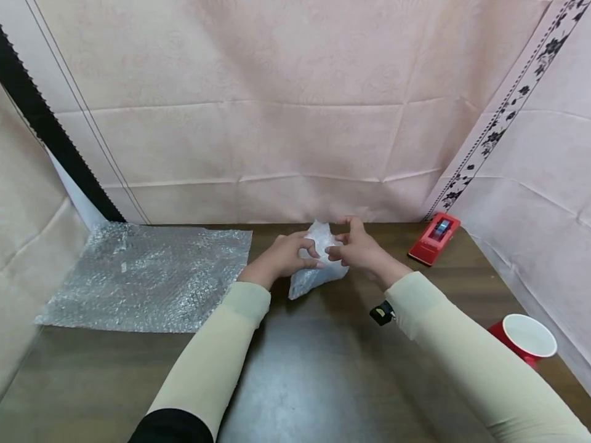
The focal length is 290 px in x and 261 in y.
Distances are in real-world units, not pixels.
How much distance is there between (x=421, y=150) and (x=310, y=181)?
10.40 inches

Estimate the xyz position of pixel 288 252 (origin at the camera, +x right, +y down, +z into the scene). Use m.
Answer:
(-0.014, 0.062, 0.529)

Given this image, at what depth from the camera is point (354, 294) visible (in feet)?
2.142

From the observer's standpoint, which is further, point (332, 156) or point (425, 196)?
point (425, 196)

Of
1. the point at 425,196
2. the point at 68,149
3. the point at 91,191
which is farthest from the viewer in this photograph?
the point at 425,196

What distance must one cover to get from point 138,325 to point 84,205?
1.137ft

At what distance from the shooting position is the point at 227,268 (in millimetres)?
664

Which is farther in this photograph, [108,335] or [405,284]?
[108,335]

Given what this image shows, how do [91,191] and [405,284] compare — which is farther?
[91,191]

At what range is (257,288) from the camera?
472 millimetres

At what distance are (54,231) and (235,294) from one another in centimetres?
44.6

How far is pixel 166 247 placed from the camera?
70.0 centimetres

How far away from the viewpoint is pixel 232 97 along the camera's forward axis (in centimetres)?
54.6

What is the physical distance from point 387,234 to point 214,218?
48.5 cm

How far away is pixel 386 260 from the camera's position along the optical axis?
46.2 cm

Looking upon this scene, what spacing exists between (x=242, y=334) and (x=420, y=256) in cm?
49.1

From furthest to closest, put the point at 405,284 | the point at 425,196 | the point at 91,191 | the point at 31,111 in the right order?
the point at 425,196 → the point at 91,191 → the point at 31,111 → the point at 405,284

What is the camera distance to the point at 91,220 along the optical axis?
0.687 m

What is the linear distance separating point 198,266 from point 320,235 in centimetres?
29.1

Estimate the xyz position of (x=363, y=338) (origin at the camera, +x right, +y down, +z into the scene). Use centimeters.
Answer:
(13.2, 25.6, 58.6)

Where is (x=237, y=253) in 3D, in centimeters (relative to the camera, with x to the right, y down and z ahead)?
(-14.2, 8.8, 70.4)

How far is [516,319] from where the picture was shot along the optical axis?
54.1cm

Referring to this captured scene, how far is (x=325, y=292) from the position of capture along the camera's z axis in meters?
0.649
